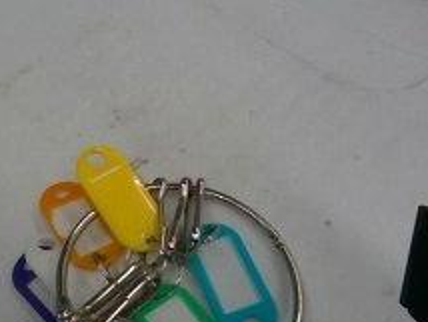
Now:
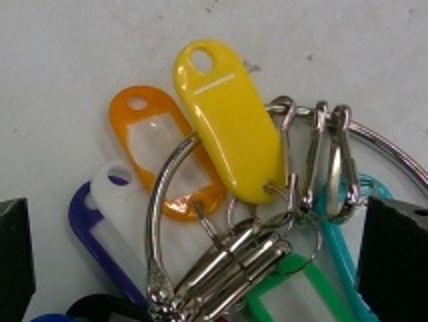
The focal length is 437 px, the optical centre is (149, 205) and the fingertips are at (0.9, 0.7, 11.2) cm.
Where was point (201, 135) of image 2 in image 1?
[98, 208]
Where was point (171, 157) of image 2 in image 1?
[77, 223]
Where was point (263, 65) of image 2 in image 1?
[150, 158]
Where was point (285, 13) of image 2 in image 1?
[164, 123]
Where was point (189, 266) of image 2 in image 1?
[90, 297]
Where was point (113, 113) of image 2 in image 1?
[43, 202]
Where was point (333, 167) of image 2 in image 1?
[194, 220]
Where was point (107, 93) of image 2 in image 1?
[40, 189]
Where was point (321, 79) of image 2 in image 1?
[190, 163]
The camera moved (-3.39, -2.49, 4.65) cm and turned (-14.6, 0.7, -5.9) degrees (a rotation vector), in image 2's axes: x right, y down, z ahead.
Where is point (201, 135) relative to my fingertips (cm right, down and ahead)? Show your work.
Match in image 1: (98, 208)
Lens distortion: small
Without the rotation = (98, 208) rotated by (14.6, -0.7, 5.9) degrees = (97, 89)
Disparity in x = 97 - 201 = -104 px
Pixels from centre = 97 - 149 = -52 px
Depth = (focal length * move right - pixels from centre * move ahead) / disparity = (437 * (-3.39) - (-52) * 4.65) / (-104) = (-1481.43 - (-241.8)) / (-104) = -1239.63 / (-104) = 11.9 cm
Right of the camera = (x - centre x) * depth / focal length = (201 - 149) * 11.9 / 437 = 1.4 cm
Down from the camera = (y - centre y) * depth / focal length = (135 - 205) * 11.9 / 437 = -1.9 cm
Offset = (right, down, depth) - fingertips = (1.4, -1.9, 11.9) - (0.9, 0.7, 11.2) = (0.5, -2.6, 0.7) cm
Is that point where the fingertips would close? no
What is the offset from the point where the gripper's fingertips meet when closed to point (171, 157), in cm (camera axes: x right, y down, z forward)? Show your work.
Match in image 1: (77, 223)
Lens distortion: small
Without the rotation = (77, 223) rotated by (14.6, -0.7, 5.9) degrees = (74, 102)
Disparity in x = 74 - 171 = -97 px
Pixels from centre = 74 - 149 = -75 px
Depth = (focal length * move right - pixels from centre * move ahead) / disparity = (437 * (-3.39) - (-75) * 4.65) / (-97) = (-1481.43 - (-348.75)) / (-97) = -1132.68 / (-97) = 11.7 cm
Right of the camera = (x - centre x) * depth / focal length = (171 - 149) * 11.7 / 437 = 0.6 cm
Down from the camera = (y - centre y) * depth / focal length = (157 - 205) * 11.7 / 437 = -1.3 cm
Offset = (right, down, depth) - fingertips = (0.6, -1.3, 11.7) - (0.9, 0.7, 11.2) = (-0.3, -2.0, 0.5) cm
Is that point where the fingertips would close? maybe
